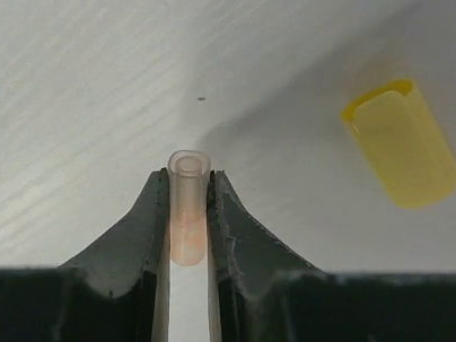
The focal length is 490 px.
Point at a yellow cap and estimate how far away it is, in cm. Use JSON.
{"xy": [388, 117], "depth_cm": 13.9}
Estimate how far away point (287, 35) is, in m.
0.147
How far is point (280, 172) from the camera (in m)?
0.171
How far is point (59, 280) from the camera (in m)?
0.034
